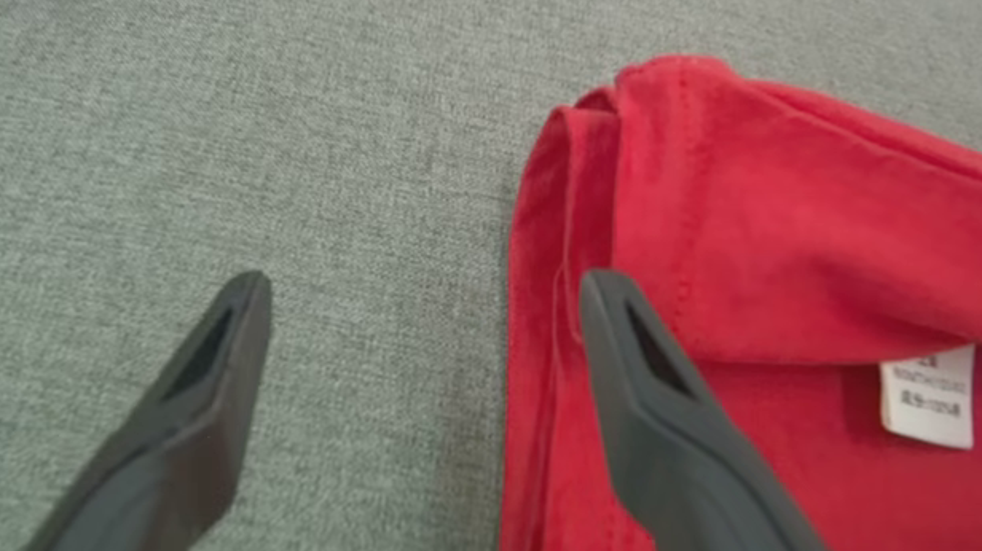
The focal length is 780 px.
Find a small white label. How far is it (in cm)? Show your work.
Location: (927, 397)
Opposite edges: (925, 441), (927, 356)
Span in the image = sqrt((927 - 925)^2 + (441 - 356)^2) = 85 px
True span: about 1.5 cm
Distance from the camera = focal length * true span / span in the image = 780 * 1.5 / 85 = 13.8 cm
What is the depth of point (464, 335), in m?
0.145
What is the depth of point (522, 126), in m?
0.178
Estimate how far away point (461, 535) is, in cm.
12.5
